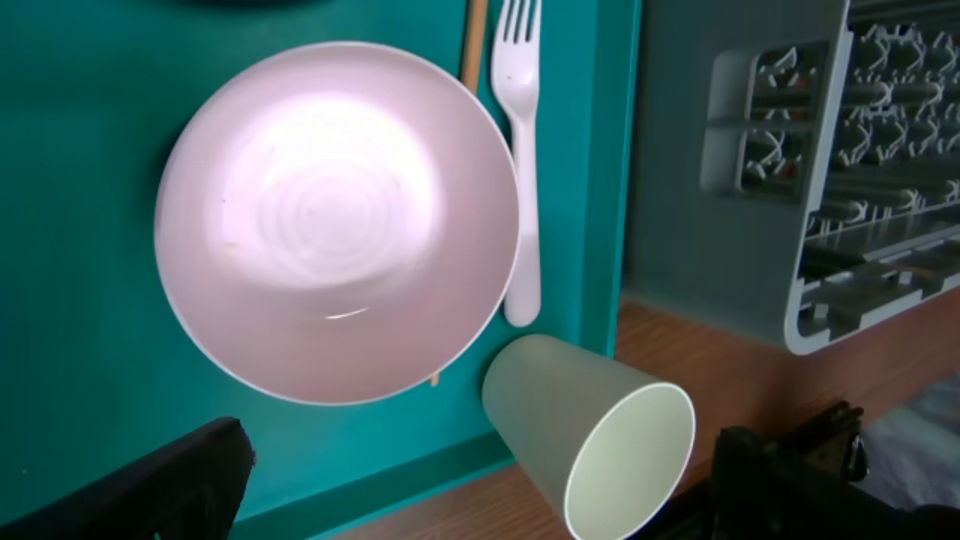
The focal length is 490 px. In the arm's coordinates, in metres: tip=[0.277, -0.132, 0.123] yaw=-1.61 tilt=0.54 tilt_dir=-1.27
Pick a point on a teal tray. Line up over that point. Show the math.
Teal tray: pixel (114, 65)
Spot straight below the gripper: (329, 277)
Error right in the picture ≈ -0.060 m
Error up in the picture ≈ 0.079 m
Picture right, in the arm's axes = (cos(yaw), sin(yaw)) = (cos(-1.61), sin(-1.61)) = (-0.039, -0.999)
Picture up, in the arm's axes = (-sin(yaw), cos(yaw)) = (0.999, -0.039)
Move = error right × picture right + error up × picture up = -0.060 × (-0.039, -0.999) + 0.079 × (0.999, -0.039) = (0.081, 0.057) m
Target = tip + move = (0.277, -0.132) + (0.081, 0.057) = (0.358, -0.075) m
Length of the move = √(0.081² + 0.057²) = 0.099 m
Already lined up (within 0.02 m)? 0.099 ≥ 0.02, so no
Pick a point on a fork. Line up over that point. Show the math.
Fork: pixel (515, 77)
Spot straight below the gripper: (329, 277)
Error right in the picture ≈ 0.086 m
Error up in the picture ≈ 0.081 m
Picture right, in the arm's axes = (cos(yaw), sin(yaw)) = (cos(-1.61), sin(-1.61)) = (-0.039, -0.999)
Picture up, in the arm's axes = (-sin(yaw), cos(yaw)) = (0.999, -0.039)
Move = error right × picture right + error up × picture up = 0.086 × (-0.039, -0.999) + 0.081 × (0.999, -0.039) = (0.078, -0.089) m
Target = tip + move = (0.277, -0.132) + (0.078, -0.089) = (0.355, -0.221) m
Length of the move = √(0.078² + (-0.089)²) = 0.118 m
Already lined up (within 0.02 m)? 0.118 ≥ 0.02, so no
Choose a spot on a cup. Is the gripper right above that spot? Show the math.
Cup: pixel (594, 422)
Spot straight below the gripper: (329, 277)
Error right in the picture ≈ 0.079 m
Error up in the picture ≈ -0.048 m
Picture right, in the arm's axes = (cos(yaw), sin(yaw)) = (cos(-1.61), sin(-1.61)) = (-0.039, -0.999)
Picture up, in the arm's axes = (-sin(yaw), cos(yaw)) = (0.999, -0.039)
Move = error right × picture right + error up × picture up = 0.079 × (-0.039, -0.999) + (-0.048) × (0.999, -0.039) = (-0.051, -0.077) m
Target = tip + move = (0.277, -0.132) + (-0.051, -0.077) = (0.226, -0.209) m
Length of the move = √((-0.051)² + (-0.077)²) = 0.092 m
Lined up (within 0.02 m)? 0.092 ≥ 0.02, so no
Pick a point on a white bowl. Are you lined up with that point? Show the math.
White bowl: pixel (338, 219)
Spot straight below the gripper: (329, 277)
Error right in the picture ≈ 0.005 m
Error up in the picture ≈ 0.024 m
Picture right, in the arm's axes = (cos(yaw), sin(yaw)) = (cos(-1.61), sin(-1.61)) = (-0.039, -0.999)
Picture up, in the arm's axes = (-sin(yaw), cos(yaw)) = (0.999, -0.039)
Move = error right × picture right + error up × picture up = 0.005 × (-0.039, -0.999) + 0.024 × (0.999, -0.039) = (0.024, -0.006) m
Target = tip + move = (0.277, -0.132) + (0.024, -0.006) = (0.301, -0.138) m
Length of the move = √(0.024² + (-0.006)²) = 0.025 m
Lined up (within 0.02 m)? 0.025 ≥ 0.02, so no
